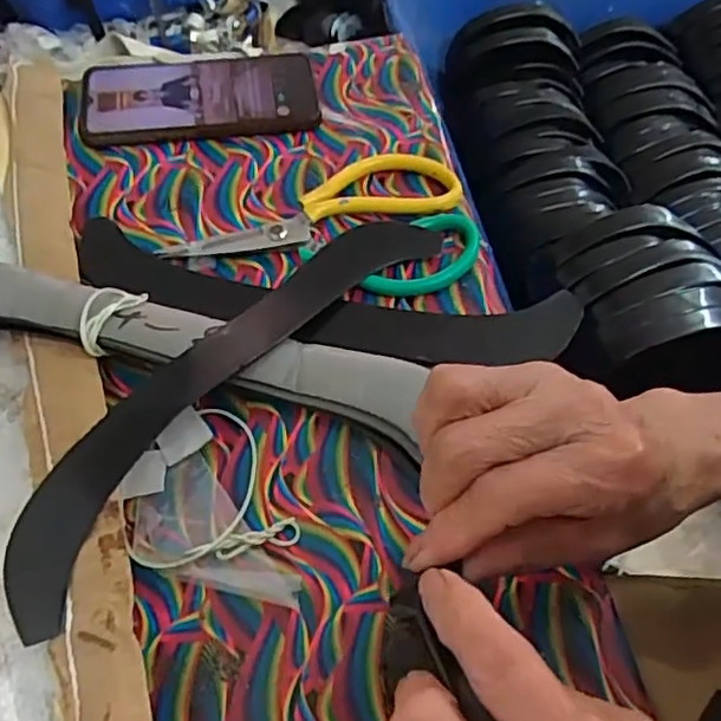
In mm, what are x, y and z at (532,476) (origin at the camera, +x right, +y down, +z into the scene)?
(57, 38, 224)

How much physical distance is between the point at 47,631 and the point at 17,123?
342 mm

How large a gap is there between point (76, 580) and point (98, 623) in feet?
0.083

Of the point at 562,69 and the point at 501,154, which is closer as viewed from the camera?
the point at 501,154

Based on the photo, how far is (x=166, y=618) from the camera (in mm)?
305

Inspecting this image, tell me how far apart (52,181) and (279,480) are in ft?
0.840

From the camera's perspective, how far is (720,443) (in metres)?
0.287

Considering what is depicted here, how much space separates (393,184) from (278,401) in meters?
0.179

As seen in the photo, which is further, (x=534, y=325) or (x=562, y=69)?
(x=562, y=69)

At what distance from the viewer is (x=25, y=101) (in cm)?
47.6

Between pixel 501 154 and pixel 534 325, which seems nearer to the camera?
pixel 534 325

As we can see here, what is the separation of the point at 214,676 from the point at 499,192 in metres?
0.494

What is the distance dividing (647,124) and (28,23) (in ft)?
4.107

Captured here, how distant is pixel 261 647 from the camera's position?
30.1 cm

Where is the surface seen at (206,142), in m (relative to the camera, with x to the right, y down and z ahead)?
(-0.107, -0.151, 0.472)

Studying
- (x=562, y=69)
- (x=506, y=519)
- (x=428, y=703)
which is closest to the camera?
(x=428, y=703)

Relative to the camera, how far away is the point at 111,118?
46.7 centimetres

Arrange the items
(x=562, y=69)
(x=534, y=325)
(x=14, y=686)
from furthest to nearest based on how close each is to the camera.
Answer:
(x=562, y=69) > (x=534, y=325) > (x=14, y=686)

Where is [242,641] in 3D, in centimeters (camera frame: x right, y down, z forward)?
(-5.2, 12.4, 30.2)

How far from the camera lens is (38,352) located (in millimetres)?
354

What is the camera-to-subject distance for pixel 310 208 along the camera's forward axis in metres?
0.428

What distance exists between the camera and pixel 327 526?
32.9 centimetres

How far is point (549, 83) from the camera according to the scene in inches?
28.65
